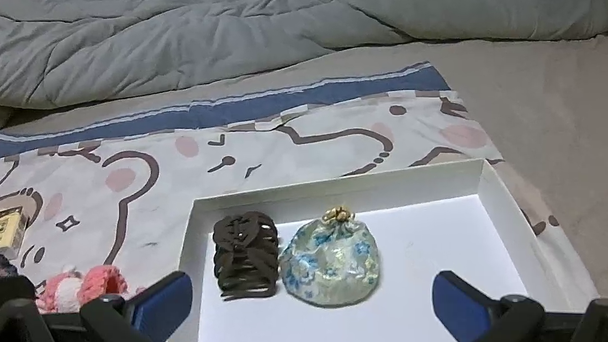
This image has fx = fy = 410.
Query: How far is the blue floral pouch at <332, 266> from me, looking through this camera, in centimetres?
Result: about 35.3 centimetres
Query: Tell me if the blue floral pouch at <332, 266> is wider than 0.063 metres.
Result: yes
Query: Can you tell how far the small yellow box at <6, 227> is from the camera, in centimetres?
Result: about 41.4 centimetres
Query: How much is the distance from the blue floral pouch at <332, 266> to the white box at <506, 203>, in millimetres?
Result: about 180 millimetres
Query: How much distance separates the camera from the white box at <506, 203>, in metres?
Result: about 0.370 metres
